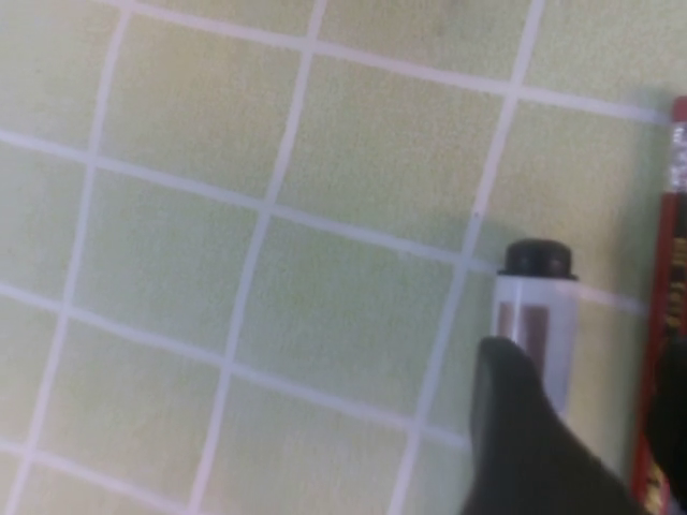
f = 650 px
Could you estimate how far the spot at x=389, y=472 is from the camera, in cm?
about 15.8cm
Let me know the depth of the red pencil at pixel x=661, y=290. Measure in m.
about 0.138m
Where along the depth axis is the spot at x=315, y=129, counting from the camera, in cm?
about 16.1cm
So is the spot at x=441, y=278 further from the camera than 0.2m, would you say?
nope
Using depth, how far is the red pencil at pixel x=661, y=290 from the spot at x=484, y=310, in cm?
about 3.7cm
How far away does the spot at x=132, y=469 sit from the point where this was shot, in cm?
about 17.4cm
